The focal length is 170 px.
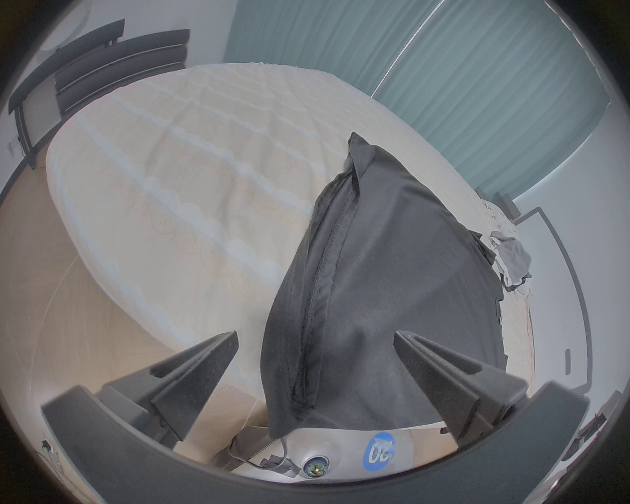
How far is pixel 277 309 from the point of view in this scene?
0.118 meters

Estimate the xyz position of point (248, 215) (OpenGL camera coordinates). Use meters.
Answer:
(-0.059, 0.033, -0.144)

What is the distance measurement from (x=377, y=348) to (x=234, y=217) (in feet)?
0.557

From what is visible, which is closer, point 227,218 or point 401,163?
point 227,218

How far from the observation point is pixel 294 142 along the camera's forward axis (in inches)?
8.78

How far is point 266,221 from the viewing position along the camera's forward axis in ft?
0.490

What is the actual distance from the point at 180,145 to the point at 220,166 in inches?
2.50

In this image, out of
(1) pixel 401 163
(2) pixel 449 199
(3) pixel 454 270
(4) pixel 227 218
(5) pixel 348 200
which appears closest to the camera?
(4) pixel 227 218

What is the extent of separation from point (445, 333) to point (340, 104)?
2.079 feet

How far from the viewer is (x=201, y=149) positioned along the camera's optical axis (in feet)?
0.493

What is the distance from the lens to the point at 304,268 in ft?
0.452

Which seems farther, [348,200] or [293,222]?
[348,200]

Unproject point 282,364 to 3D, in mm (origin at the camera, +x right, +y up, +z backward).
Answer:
(-23, -78, -105)

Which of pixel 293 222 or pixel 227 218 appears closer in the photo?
pixel 227 218

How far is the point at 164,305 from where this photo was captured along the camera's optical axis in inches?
3.72

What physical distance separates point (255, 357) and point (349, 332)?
7.5cm

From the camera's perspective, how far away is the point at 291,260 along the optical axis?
0.142 metres

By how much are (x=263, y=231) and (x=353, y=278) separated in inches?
3.55

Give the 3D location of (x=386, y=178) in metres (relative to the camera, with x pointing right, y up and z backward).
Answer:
(0.124, 0.129, -0.267)

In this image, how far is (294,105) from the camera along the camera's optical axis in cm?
29.0

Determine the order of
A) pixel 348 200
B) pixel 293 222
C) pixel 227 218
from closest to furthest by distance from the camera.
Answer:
pixel 227 218, pixel 293 222, pixel 348 200

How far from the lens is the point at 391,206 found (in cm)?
23.2

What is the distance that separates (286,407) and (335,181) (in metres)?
0.227
